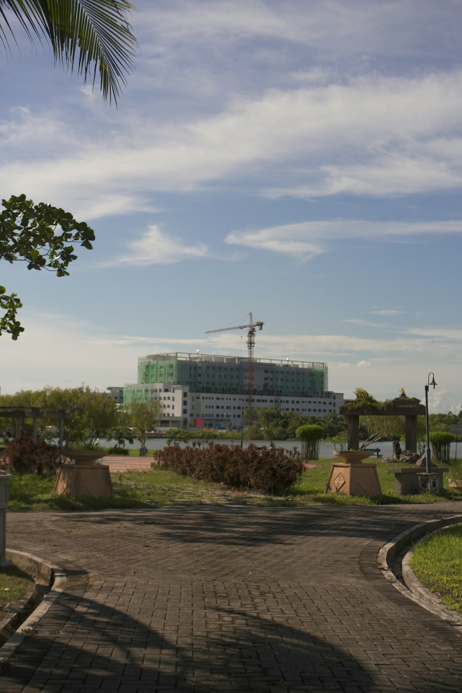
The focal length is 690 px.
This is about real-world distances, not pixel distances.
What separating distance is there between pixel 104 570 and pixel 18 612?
1.62 metres

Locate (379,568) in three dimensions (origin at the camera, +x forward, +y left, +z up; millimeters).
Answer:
(7938, -1723, -2572)

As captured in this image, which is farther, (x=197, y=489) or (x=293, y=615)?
(x=197, y=489)

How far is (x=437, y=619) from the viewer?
5.74m

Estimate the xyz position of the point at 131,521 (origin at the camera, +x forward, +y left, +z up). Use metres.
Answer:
(11.18, 1.61, -2.85)

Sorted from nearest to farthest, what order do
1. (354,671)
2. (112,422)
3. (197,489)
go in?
(354,671), (197,489), (112,422)

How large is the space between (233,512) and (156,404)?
1874 inches

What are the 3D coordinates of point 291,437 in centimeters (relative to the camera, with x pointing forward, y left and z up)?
(7488, -663, -995)

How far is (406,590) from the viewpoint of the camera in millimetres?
6875

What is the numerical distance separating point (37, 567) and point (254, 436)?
227 feet

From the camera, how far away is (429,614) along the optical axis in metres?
5.91

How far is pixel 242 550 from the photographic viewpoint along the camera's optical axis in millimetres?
8742

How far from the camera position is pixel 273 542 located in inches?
372

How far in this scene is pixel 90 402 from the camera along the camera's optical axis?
49.9 m

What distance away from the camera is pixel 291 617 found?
5.61m

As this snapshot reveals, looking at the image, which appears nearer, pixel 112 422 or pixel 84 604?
pixel 84 604

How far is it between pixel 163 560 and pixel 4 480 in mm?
2062

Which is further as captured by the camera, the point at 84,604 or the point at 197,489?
the point at 197,489

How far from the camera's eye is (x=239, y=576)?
7.19 metres

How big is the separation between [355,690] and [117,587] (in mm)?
3103

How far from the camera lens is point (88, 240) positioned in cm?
966

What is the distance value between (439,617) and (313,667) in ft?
6.22

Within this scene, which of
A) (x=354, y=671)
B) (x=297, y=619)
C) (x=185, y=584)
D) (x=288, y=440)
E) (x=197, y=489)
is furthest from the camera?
(x=288, y=440)
